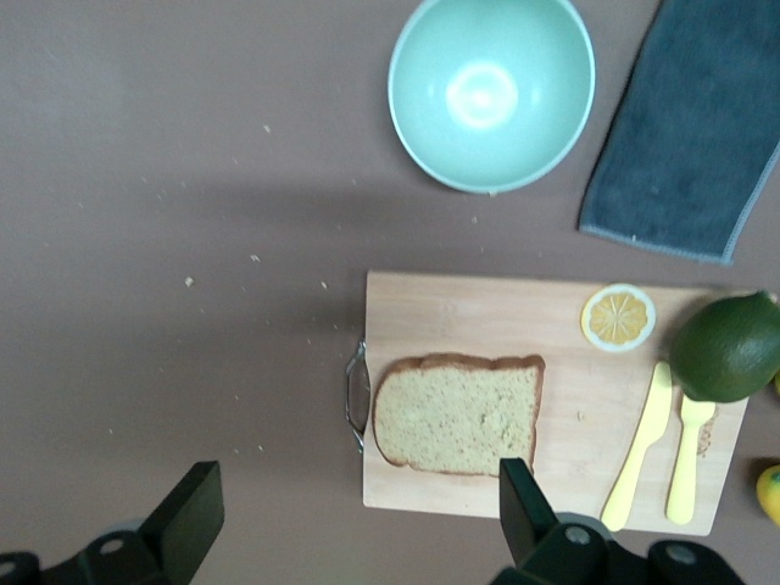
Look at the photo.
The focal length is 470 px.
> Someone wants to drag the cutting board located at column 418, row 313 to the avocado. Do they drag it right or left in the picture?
right
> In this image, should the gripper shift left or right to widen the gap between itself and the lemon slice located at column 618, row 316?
left
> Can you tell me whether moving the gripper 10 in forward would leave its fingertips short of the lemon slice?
no
